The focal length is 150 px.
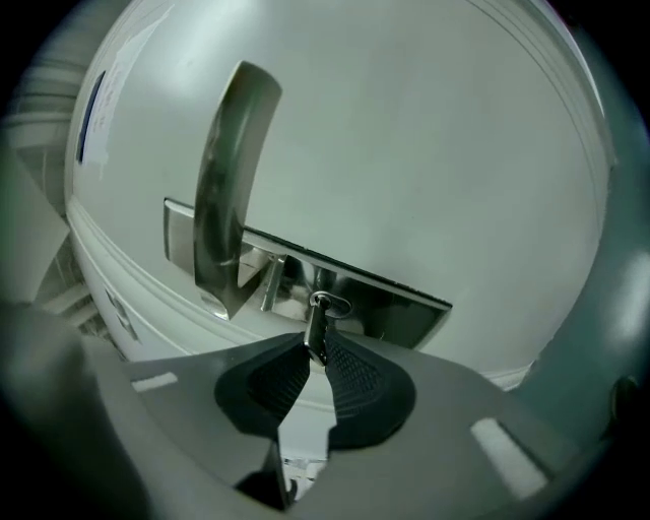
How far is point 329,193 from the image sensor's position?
111 mm

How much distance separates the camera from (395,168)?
0.100 metres

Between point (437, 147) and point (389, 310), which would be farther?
point (389, 310)

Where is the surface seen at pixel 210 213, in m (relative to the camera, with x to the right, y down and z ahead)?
(-0.053, -0.020, 0.061)

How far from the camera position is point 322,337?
0.347 ft

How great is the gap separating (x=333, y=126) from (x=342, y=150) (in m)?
0.021

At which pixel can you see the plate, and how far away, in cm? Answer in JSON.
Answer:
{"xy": [391, 297], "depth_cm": 12.9}

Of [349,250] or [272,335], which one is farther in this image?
[272,335]

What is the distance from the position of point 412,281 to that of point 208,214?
6.25 inches

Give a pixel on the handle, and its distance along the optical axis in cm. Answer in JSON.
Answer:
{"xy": [229, 203], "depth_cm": 6.2}

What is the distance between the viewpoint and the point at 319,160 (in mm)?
103

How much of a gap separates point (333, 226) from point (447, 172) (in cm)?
10.6

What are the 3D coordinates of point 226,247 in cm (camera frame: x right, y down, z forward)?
(-4.8, -0.5, 6.8)

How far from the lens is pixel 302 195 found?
0.113 metres

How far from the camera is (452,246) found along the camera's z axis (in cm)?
11.6

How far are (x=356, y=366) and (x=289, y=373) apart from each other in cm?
4.2

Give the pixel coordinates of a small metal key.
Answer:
(317, 323)

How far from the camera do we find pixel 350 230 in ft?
0.391

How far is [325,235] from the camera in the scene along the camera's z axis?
12.2 cm
